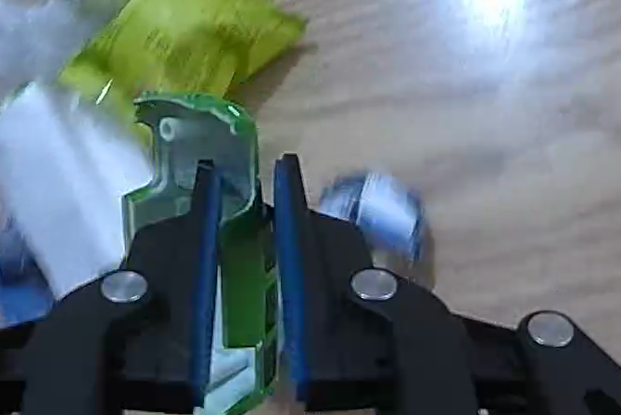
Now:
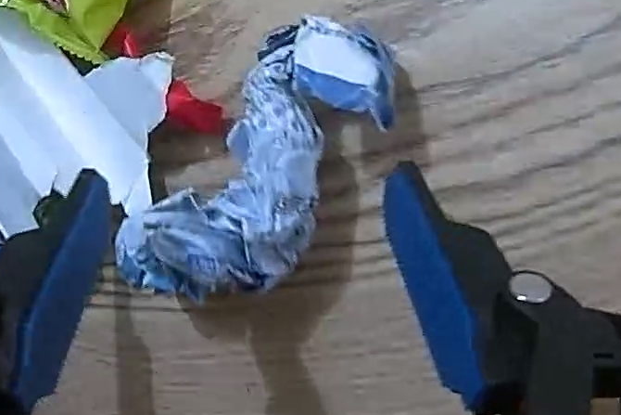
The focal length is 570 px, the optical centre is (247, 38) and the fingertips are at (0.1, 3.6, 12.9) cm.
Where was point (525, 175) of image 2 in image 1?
[500, 306]
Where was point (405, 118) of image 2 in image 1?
[425, 257]
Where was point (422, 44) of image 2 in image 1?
[443, 207]
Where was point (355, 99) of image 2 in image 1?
[398, 240]
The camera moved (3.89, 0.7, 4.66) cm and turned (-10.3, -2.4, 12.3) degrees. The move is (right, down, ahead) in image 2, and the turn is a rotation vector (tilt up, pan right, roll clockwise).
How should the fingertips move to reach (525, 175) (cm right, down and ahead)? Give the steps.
In image 1: (500, 306)
Lens distortion: too large to triangulate
Depth ≈ 12.0 cm
Right of the camera ≈ 6.5 cm
Down from the camera ≈ 3.2 cm
From the fingertips = (right, down, depth) - fingertips = (6.5, 3.2, 12.0) - (0.1, 3.6, 12.9) = (6.4, -0.4, -0.9) cm
Between the fingers? no
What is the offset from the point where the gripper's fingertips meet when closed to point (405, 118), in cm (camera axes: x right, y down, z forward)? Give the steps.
In image 1: (425, 257)
Lens distortion: too large to triangulate
Depth ≈ 14.1 cm
Right of the camera ≈ 4.1 cm
Down from the camera ≈ 2.0 cm
From the fingertips = (right, down, depth) - fingertips = (4.1, 2.0, 14.1) - (0.1, 3.6, 12.9) = (4.0, -1.6, 1.2) cm
Between the fingers? no
